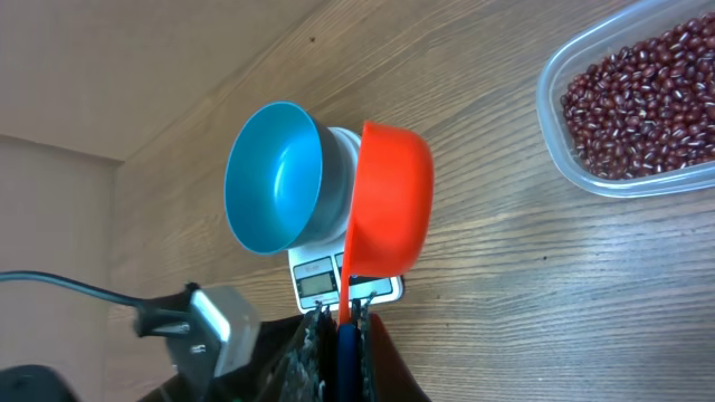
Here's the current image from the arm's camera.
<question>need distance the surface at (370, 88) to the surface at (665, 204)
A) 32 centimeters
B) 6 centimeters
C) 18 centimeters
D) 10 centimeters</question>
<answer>A)</answer>
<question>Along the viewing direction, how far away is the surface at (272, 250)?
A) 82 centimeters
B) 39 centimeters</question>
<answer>B)</answer>
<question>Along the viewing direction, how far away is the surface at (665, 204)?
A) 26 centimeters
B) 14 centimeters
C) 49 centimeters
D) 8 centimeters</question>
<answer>A)</answer>
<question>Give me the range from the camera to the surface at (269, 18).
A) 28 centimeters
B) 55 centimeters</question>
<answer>B)</answer>
